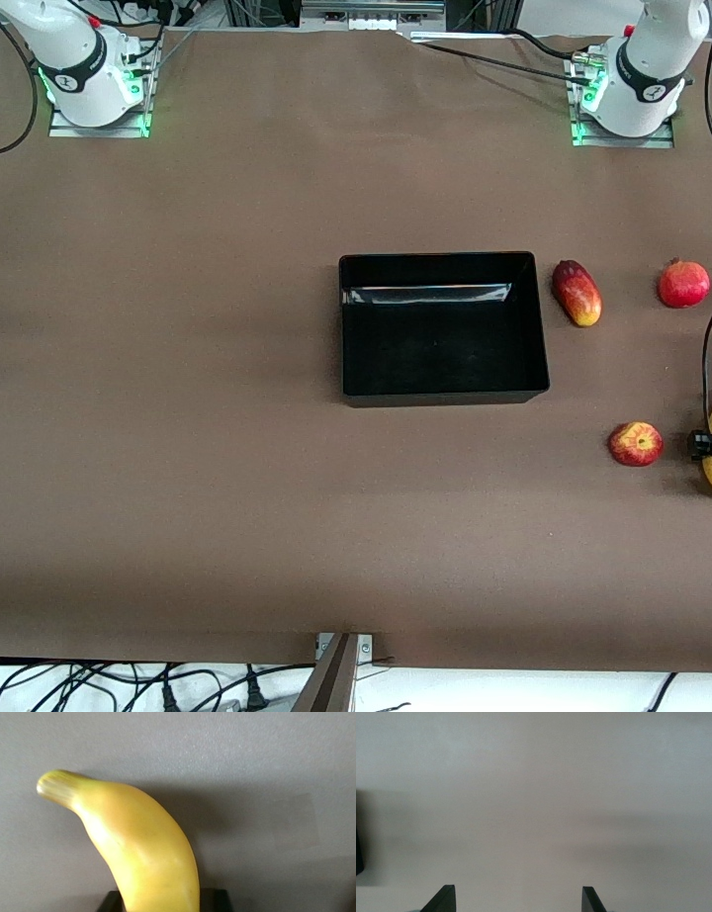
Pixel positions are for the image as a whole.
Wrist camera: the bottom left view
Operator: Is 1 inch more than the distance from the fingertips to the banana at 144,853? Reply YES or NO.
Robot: NO
